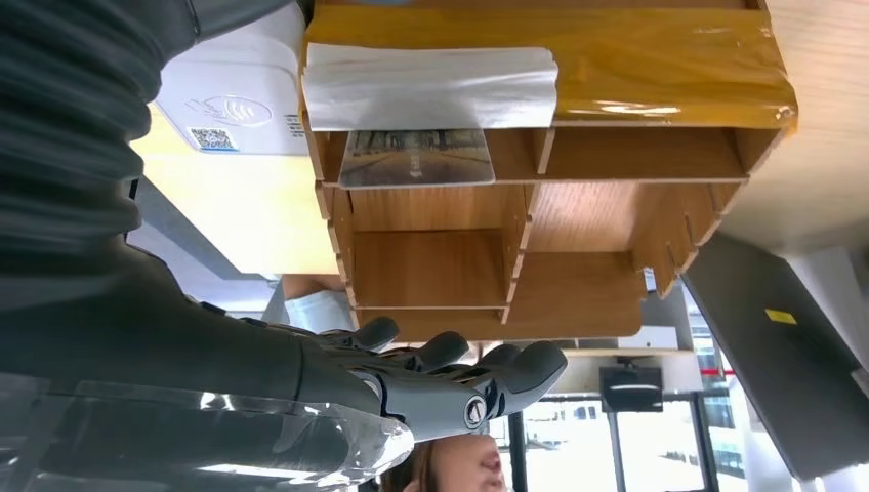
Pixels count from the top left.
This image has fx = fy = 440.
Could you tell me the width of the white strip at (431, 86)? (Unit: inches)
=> Around 1.2 inches across.
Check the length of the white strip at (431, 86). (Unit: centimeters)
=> I'd guess 9.3 centimeters.
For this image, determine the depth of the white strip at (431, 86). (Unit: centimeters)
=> Estimated at 16.2 centimeters.
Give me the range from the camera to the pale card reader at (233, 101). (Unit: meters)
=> About 0.217 meters.
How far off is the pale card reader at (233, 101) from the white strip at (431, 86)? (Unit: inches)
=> I get 4.5 inches.
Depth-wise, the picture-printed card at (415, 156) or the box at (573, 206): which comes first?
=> I'd say the picture-printed card.
